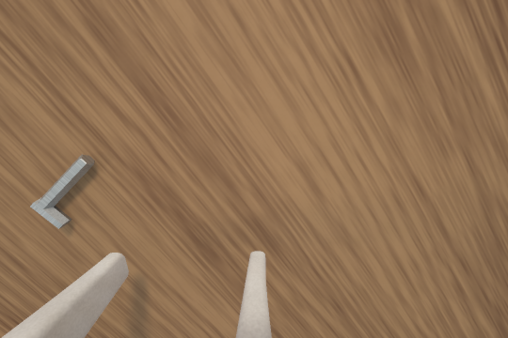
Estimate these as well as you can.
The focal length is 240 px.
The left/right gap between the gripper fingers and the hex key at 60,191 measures 6.1 centimetres to the left.
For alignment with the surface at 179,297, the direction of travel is left.
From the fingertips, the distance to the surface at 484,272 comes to 15.6 centimetres.
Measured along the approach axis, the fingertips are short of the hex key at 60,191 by 1.3 centimetres.
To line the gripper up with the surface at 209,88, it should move 1.0 centimetres to the right and 7.5 centimetres up.
